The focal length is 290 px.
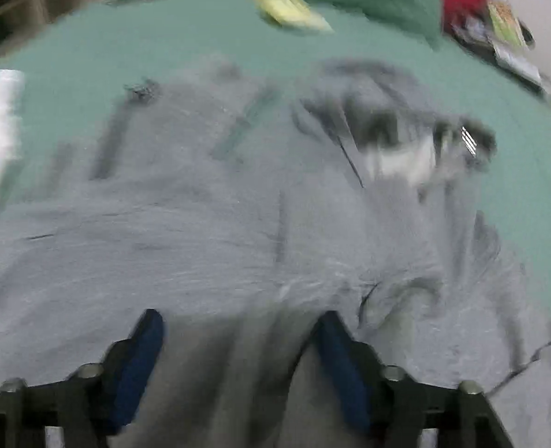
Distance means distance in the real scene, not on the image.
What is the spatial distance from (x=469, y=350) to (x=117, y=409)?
0.19m

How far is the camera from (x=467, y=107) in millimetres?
329

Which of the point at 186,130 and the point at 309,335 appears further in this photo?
the point at 186,130

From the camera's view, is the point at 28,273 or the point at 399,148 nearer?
the point at 28,273

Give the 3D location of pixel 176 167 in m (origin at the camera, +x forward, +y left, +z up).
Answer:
(0.185, 0.067, 0.040)

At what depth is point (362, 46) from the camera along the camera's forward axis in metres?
0.39

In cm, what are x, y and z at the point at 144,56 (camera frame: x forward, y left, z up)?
(32.9, 17.8, 24.6)

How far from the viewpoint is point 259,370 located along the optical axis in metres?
0.13

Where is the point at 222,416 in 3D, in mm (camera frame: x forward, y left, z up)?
(112, 23, -91)

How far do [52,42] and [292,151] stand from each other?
675 millimetres

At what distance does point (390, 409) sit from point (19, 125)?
0.41 m

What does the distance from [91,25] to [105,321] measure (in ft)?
2.30

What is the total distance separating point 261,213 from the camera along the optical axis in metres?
0.18

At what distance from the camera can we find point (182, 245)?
15.6cm

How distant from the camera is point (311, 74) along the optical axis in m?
0.31

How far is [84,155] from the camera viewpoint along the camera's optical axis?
180 mm

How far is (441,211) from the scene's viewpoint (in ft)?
0.64

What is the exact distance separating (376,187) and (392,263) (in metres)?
0.06

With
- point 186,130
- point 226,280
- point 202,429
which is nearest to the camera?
point 202,429

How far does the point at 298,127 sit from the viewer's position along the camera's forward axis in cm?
22.5

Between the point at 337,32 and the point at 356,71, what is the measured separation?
20.3cm

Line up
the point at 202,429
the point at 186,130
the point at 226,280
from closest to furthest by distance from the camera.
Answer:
the point at 202,429 → the point at 226,280 → the point at 186,130

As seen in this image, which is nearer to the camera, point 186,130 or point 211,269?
point 211,269
